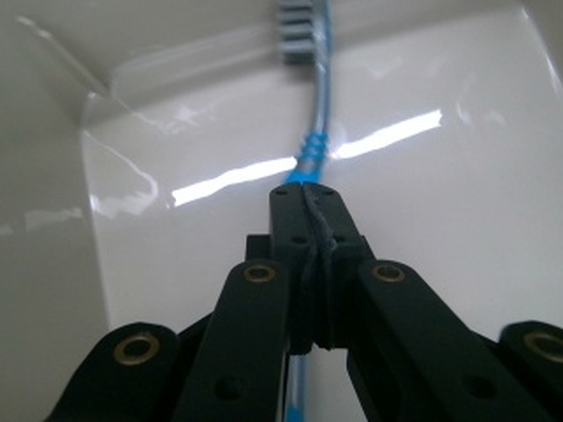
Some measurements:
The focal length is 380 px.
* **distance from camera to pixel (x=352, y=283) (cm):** 7.9
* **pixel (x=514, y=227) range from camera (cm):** 12.8
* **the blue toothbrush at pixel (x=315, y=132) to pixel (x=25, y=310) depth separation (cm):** 3.1
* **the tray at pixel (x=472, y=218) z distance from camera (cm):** 12.9
